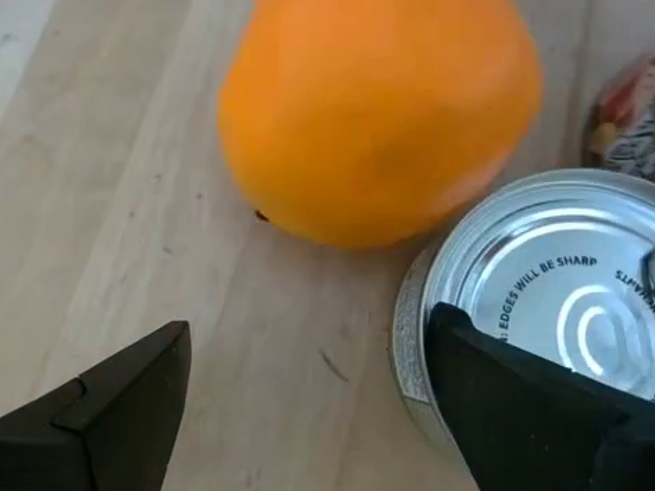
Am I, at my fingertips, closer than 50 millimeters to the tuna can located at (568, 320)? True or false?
False.
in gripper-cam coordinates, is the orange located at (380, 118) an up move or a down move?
up
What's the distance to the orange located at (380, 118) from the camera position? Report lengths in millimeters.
88
